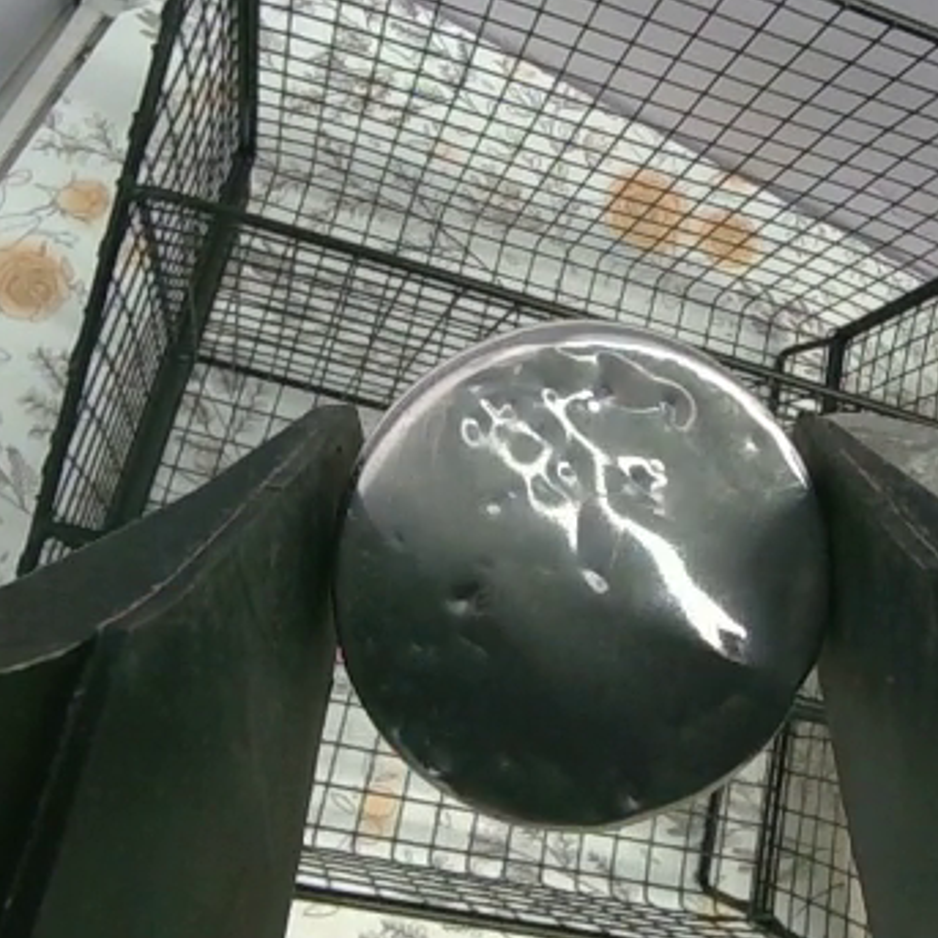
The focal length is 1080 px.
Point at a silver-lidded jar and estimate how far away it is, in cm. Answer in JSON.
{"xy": [583, 567], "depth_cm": 12.4}
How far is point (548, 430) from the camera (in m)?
0.127
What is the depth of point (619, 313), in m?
0.471
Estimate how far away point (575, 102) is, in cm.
48.8
